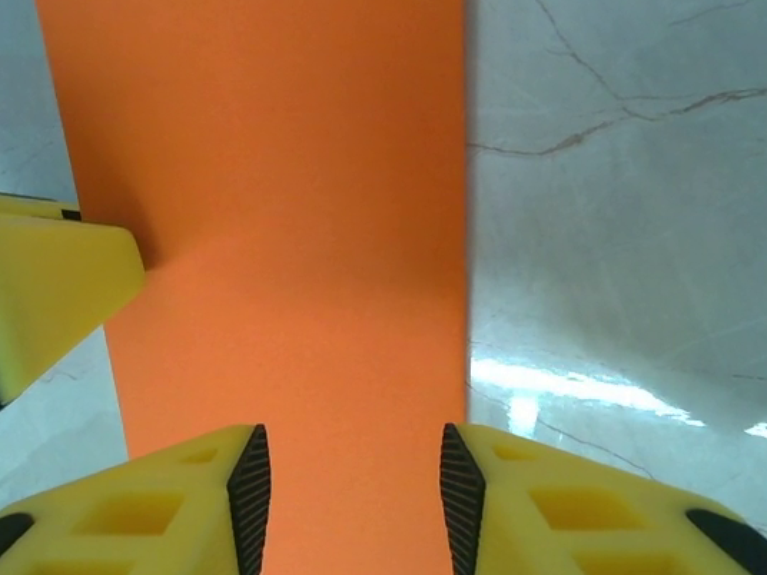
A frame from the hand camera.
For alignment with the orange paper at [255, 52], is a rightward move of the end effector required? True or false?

false

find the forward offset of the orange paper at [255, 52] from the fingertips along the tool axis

2.5 in in the pointing direction.

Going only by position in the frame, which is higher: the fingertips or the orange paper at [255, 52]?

The orange paper at [255, 52] is higher in the frame.

